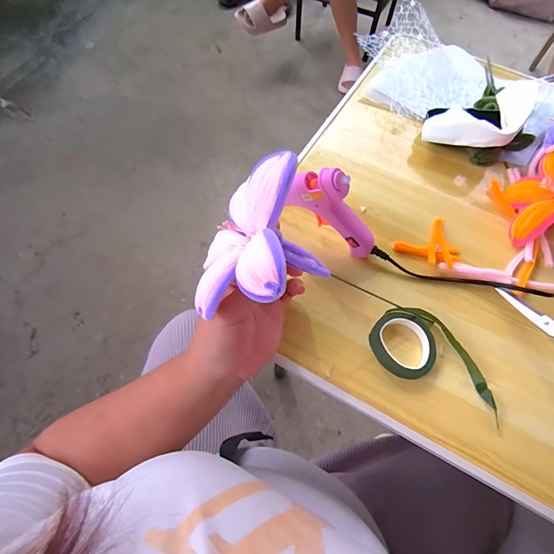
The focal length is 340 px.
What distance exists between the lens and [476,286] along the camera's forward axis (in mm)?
352

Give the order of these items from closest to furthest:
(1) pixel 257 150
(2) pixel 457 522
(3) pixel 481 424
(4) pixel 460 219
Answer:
(3) pixel 481 424 → (4) pixel 460 219 → (2) pixel 457 522 → (1) pixel 257 150

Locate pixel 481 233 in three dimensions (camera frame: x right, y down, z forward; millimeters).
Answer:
(251, -53, 400)

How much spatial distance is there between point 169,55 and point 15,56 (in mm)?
642

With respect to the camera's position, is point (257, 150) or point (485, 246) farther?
point (257, 150)

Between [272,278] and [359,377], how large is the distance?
169 mm

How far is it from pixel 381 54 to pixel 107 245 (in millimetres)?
1132

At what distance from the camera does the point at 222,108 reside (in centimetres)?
145.0

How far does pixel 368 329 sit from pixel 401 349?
0.037 meters

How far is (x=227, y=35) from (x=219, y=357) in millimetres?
1993

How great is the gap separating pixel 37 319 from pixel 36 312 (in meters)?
0.021

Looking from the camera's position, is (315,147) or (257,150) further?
(257,150)

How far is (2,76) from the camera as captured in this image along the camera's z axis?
5.305 feet

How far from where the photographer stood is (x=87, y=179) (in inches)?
48.74

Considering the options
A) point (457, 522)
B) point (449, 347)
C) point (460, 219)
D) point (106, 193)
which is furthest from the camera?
point (106, 193)

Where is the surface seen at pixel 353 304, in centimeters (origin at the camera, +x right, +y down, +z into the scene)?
(8.1, 2.9, 35.1)

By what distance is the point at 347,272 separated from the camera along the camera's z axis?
363 millimetres

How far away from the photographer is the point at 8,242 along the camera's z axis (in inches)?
54.56

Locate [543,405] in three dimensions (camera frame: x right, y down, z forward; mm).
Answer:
(244, 117, 295)

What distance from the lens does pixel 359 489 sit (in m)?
0.494

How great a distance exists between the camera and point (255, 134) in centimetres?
152.1

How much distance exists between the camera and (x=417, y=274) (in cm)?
36.3
